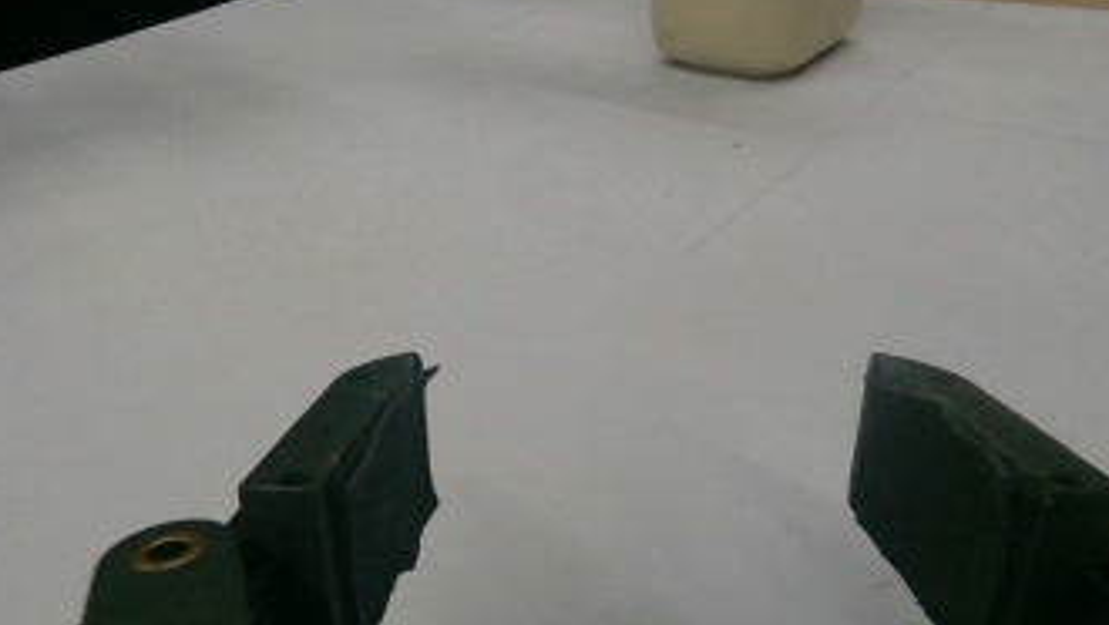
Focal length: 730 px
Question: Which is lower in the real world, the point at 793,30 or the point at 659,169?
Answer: the point at 659,169

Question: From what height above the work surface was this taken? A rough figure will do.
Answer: 5 in

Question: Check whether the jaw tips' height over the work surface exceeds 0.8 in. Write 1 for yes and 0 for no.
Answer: 1

